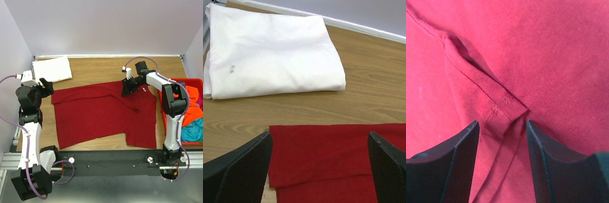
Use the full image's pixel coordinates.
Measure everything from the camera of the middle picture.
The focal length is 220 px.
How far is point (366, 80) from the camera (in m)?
0.503
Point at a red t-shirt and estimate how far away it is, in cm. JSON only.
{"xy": [326, 162], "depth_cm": 37.8}
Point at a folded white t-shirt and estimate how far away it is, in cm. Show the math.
Position in the image: (271, 56)
Endpoints: (209, 47), (334, 47)
Size in the image = 334 - 209 = 125 px
True size ≈ 24.3 cm
Distance = focal length · true size / size in the image = 220 · 24.3 / 125 = 42.8 cm
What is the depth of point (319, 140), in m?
0.394
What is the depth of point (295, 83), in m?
0.411
